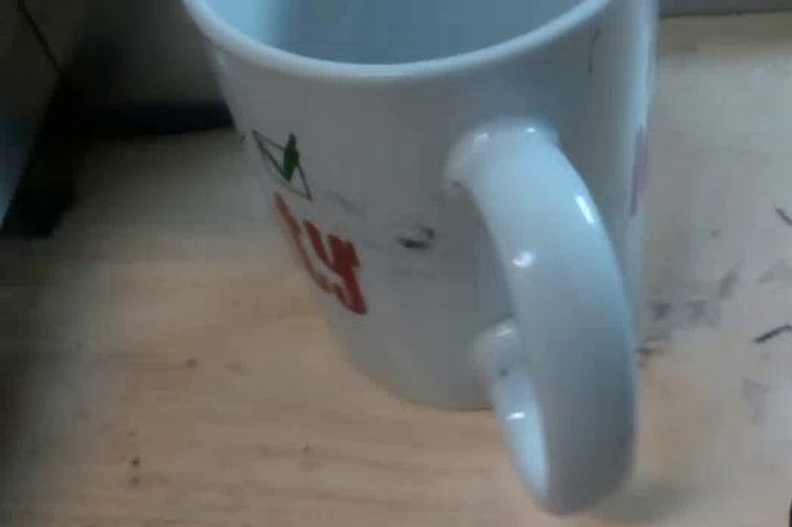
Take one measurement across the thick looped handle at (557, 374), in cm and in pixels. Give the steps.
Real size ~ 6.5 cm
Edge pixels: (522, 122), (577, 510)
Size in the image = sqrt((577 - 522)**2 + (510 - 122)**2) = 392 px
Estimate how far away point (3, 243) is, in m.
0.257
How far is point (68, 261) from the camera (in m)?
0.251
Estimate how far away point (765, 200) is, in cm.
24.6
